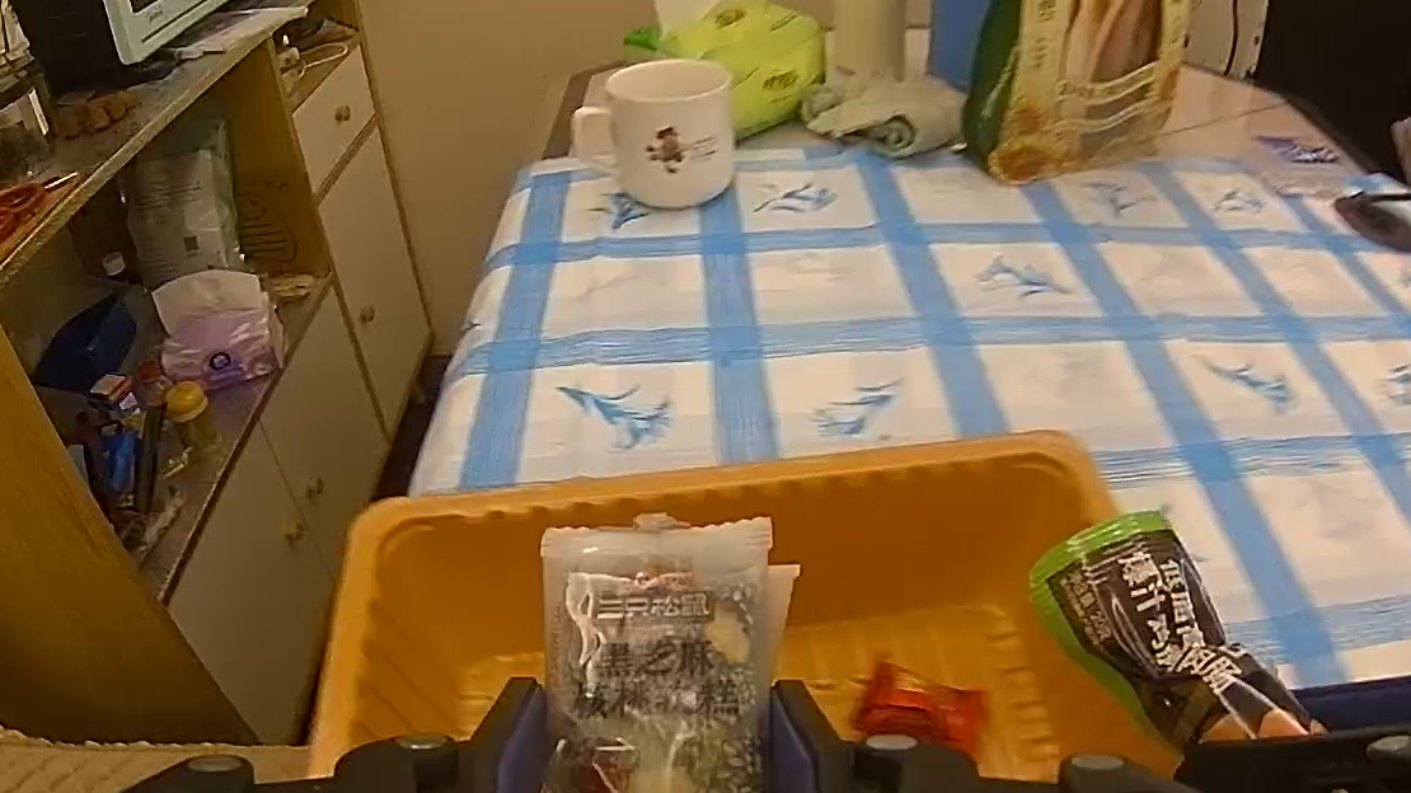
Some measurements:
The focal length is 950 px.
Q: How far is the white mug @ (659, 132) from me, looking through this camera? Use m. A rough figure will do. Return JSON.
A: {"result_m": 0.57}
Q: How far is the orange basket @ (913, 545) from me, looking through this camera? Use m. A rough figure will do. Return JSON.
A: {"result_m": 0.34}
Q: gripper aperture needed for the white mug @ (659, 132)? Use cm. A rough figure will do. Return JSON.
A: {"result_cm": 11}
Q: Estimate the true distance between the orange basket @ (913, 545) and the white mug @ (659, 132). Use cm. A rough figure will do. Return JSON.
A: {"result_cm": 35}
